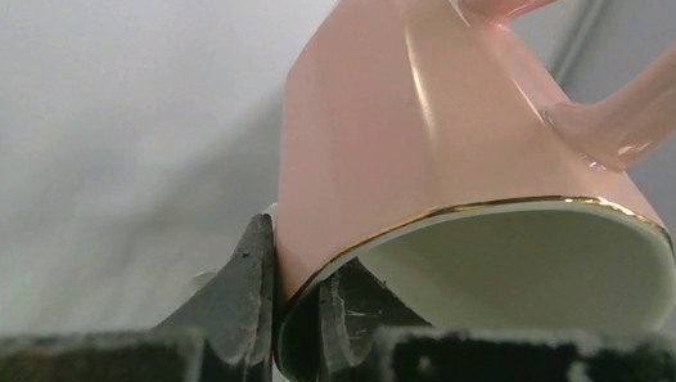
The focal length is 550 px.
The range from the camera to the surface at (356, 49) is 136 mm.
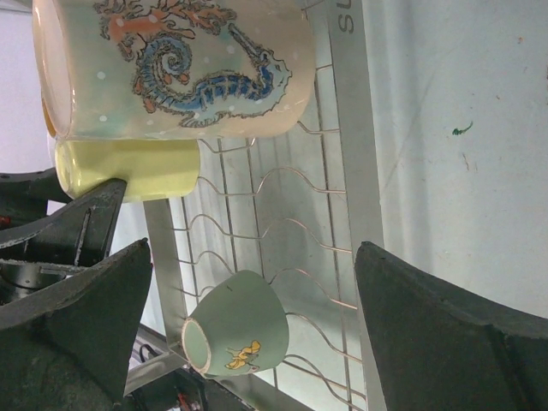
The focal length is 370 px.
The range from the camera to the surface at (282, 34) is 213 mm.
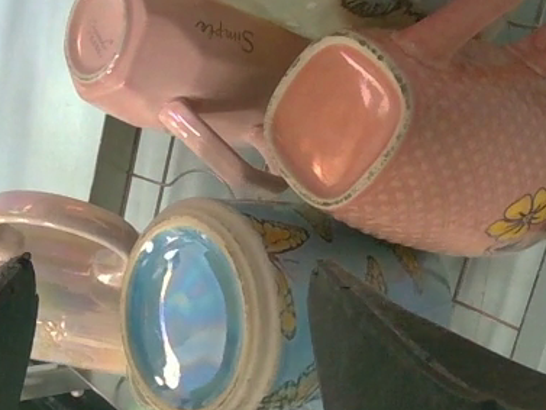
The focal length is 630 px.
The range from the camera to the surface at (520, 81) is 211 mm.
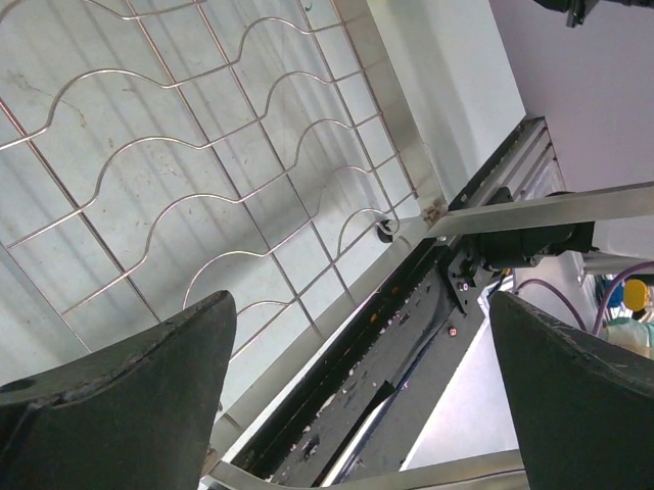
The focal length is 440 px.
The range from the camera to the surface at (391, 93) is 359 mm.
